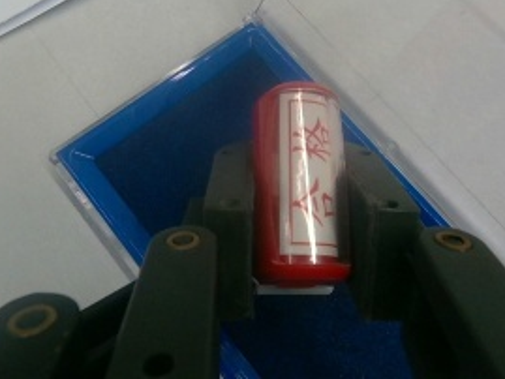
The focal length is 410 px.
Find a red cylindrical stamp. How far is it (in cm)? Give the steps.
Position in the image: (299, 158)
Edges: (299, 83), (302, 285)
Span in the image = sqrt((302 - 299)^2 + (285 - 83)^2) = 202 px
Real span: about 4.5 cm
Distance = focal length * real span / span in the image = 410 * 4.5 / 202 = 9.1 cm
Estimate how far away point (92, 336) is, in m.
0.063
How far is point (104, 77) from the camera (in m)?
0.152
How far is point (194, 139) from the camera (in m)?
0.134
